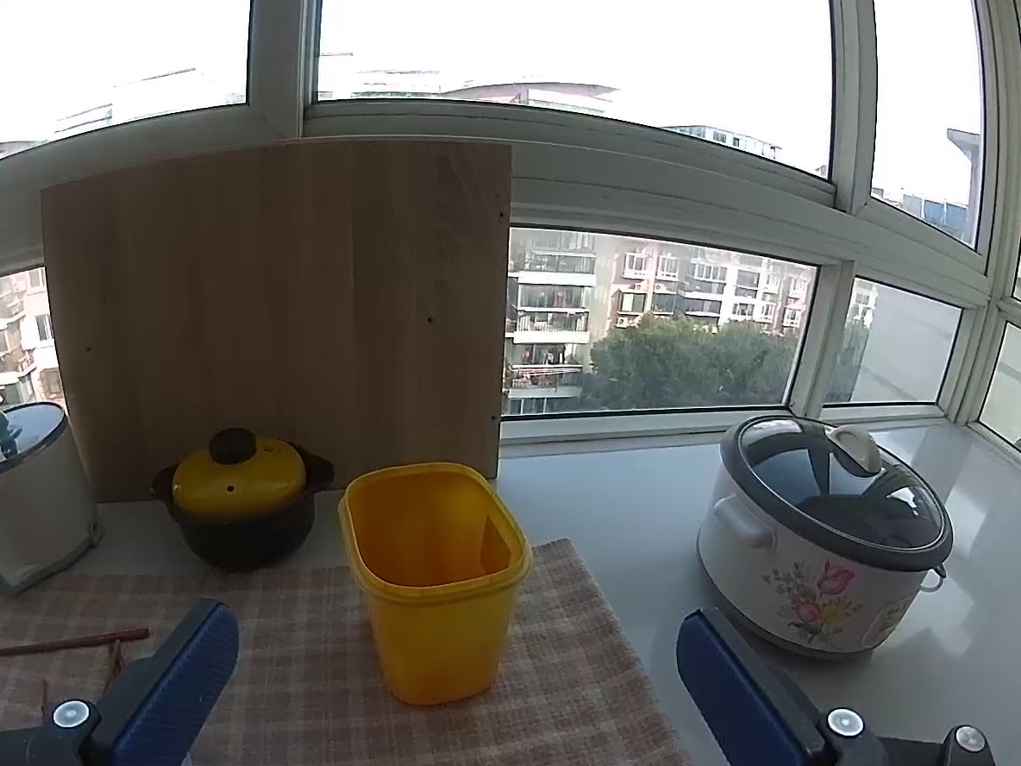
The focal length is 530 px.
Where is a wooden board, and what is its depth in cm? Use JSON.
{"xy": [316, 295], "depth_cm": 54.7}
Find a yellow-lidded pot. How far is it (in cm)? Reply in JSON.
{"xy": [244, 474], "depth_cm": 49.0}
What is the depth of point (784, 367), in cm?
83.7
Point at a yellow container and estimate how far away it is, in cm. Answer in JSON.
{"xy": [436, 552], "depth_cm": 45.7}
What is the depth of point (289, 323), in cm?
55.4
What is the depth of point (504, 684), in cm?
40.4
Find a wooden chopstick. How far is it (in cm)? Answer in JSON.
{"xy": [120, 634], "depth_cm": 40.4}
